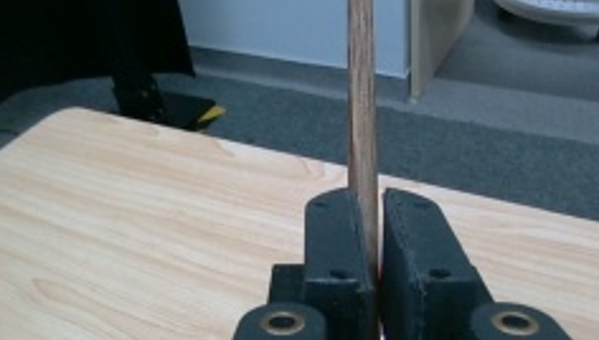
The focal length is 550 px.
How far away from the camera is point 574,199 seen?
119.7cm

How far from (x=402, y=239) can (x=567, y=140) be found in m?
1.433

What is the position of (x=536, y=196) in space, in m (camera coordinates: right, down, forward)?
(0.535, 0.061, 1.217)

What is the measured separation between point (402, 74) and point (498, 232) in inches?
50.09

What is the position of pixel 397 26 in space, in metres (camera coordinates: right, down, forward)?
(0.264, -0.383, 1.492)

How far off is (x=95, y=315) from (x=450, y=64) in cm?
156.0

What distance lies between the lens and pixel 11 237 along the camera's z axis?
413mm

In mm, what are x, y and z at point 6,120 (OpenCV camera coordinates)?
(-901, -150, 1737)

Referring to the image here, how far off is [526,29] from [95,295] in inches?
71.05

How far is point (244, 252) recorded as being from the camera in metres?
0.370

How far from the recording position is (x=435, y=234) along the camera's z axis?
0.279 ft

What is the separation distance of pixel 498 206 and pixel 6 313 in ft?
1.092

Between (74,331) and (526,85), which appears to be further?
(526,85)

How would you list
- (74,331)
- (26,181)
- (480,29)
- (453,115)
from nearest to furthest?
1. (74,331)
2. (26,181)
3. (453,115)
4. (480,29)

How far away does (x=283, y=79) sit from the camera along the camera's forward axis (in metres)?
1.760

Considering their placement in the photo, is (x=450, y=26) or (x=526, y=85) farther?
(x=450, y=26)

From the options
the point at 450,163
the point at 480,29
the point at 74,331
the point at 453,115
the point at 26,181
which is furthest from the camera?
the point at 480,29

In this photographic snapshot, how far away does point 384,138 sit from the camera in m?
1.460

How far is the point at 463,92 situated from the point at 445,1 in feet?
0.920

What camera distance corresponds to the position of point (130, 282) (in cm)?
36.1

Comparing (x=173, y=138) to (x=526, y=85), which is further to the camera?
(x=526, y=85)

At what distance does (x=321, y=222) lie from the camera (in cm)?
9.1

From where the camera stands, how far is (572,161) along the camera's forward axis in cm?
129.8
